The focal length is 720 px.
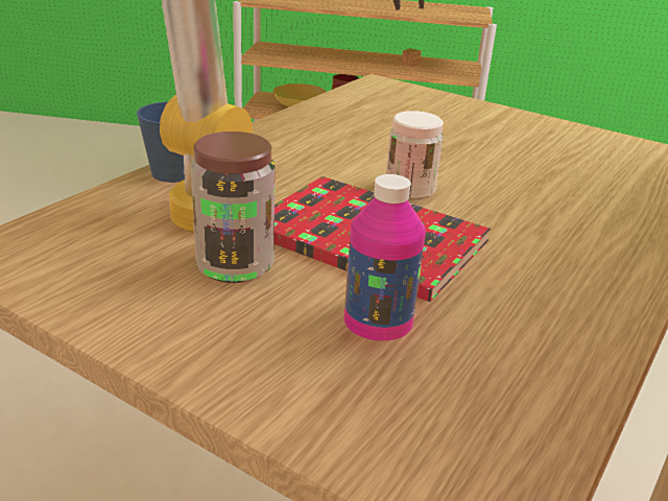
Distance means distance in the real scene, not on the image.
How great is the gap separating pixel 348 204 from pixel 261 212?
0.187 m

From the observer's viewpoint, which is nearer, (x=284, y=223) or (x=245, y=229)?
(x=245, y=229)

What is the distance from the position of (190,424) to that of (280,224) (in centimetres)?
29.3

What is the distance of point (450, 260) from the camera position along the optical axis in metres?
0.747

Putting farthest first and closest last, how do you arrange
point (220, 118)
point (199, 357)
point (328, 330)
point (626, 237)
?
point (626, 237) → point (220, 118) → point (328, 330) → point (199, 357)

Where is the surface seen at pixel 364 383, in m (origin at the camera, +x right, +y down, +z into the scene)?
(0.026, 0.110, 0.595)

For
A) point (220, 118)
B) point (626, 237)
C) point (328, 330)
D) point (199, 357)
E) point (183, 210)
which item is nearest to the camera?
point (199, 357)

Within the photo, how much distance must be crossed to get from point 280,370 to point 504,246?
0.333m

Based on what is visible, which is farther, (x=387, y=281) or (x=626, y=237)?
(x=626, y=237)

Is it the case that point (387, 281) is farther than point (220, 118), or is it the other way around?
point (220, 118)

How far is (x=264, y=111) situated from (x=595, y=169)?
4.340ft

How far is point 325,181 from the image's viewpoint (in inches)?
35.51

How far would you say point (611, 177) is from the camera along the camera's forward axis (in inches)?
39.37

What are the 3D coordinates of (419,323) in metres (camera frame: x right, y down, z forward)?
(0.080, 0.068, 0.674)

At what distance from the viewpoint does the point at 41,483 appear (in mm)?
1523

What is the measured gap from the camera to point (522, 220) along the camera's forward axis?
870mm

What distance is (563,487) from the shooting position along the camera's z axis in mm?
509

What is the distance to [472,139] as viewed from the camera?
1102 mm

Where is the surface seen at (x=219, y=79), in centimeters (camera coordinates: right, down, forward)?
(-11.7, -17.5, 73.4)

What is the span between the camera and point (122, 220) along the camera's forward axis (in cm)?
81.6

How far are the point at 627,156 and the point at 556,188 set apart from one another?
194 millimetres

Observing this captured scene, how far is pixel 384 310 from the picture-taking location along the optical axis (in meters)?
0.630

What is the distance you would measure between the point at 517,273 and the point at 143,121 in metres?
0.474
